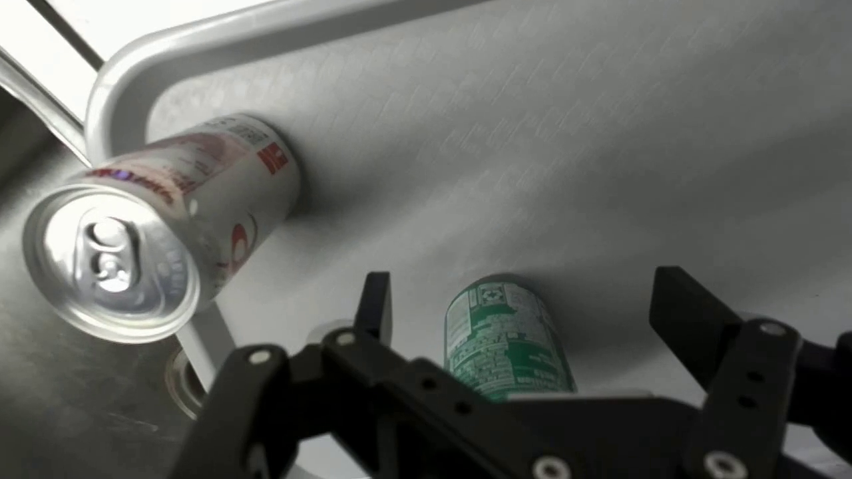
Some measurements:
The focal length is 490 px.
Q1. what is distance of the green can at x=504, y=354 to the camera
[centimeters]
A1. 19.6

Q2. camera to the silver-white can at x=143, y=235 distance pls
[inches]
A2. 5.6

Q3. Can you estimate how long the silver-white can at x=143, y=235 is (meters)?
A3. 0.107

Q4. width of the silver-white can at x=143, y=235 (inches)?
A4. 2.0

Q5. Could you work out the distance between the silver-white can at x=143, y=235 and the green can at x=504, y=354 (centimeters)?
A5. 13.5

